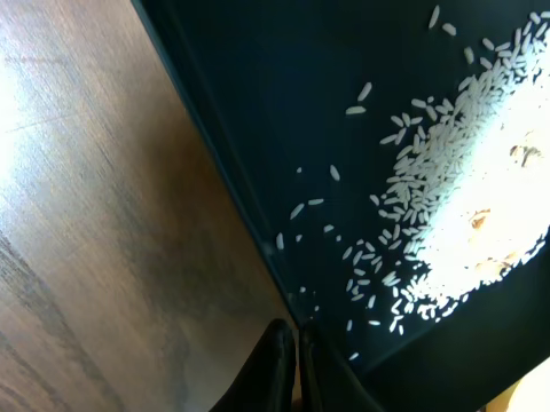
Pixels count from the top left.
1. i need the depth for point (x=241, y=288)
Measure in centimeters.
14.0 cm.
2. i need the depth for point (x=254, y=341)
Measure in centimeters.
15.5 cm.
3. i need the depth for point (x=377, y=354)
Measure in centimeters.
18.5 cm.
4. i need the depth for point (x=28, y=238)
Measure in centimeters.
10.4 cm.
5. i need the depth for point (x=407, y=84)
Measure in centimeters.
12.1 cm.
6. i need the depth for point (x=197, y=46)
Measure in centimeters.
9.4 cm.
